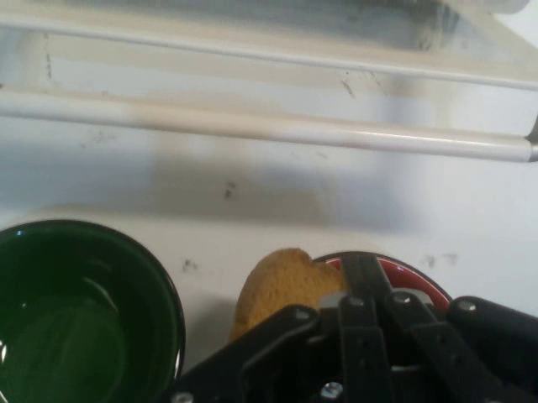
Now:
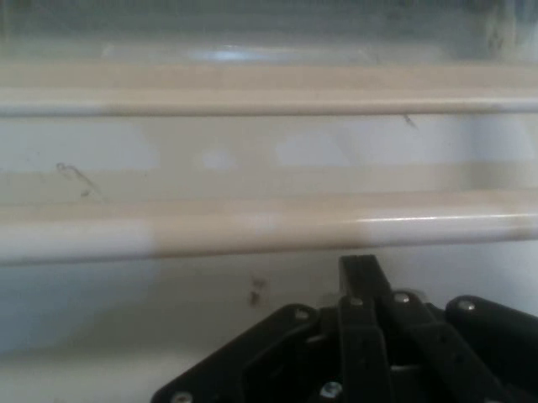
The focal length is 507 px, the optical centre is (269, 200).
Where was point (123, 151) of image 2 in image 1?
[146, 88]
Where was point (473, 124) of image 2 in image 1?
[396, 100]
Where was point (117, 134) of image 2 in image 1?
[143, 76]
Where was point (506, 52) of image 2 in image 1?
[431, 52]
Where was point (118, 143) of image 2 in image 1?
[144, 82]
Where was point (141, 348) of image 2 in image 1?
[150, 212]
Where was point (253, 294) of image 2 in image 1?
[227, 191]
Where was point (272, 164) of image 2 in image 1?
[250, 109]
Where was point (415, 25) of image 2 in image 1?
[368, 25]
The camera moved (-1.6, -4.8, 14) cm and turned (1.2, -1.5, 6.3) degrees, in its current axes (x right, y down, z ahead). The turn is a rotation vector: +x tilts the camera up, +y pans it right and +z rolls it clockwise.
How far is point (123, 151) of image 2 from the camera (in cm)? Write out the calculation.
In image 1: (146, 88)
Lens distortion: small
With the camera's turn undone = (146, 88) rotated by (-1.2, 1.5, -6.3) degrees = (150, 113)
Parallax in y = 113 - 151 = -38 px
Pixels from centre = 113 - 200 = -87 px
Depth = (focal length · move down - pixels from centre · move ahead) / parallax = (507 · (-4.8) - (-87) · 14) / (-38) = (-2433.6 - (-1218)) / (-38) = -1215.6 / (-38) = 32.0 cm
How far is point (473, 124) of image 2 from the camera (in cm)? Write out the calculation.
In image 1: (396, 100)
Lens distortion: small
With the camera's turn undone = (396, 100) rotated by (-1.2, 1.5, -6.3) degrees = (398, 96)
Parallax in x = 398 - 473 = -75 px
Pixels from centre = 398 - 269 = 129 px
Depth = (focal length · move right - pixels from centre · move ahead) / parallax = (507 · (-1.6) - 129 · 14) / (-75) = (-811.2 - 1806) / (-75) = -2617.2 / (-75) = 34.9 cm
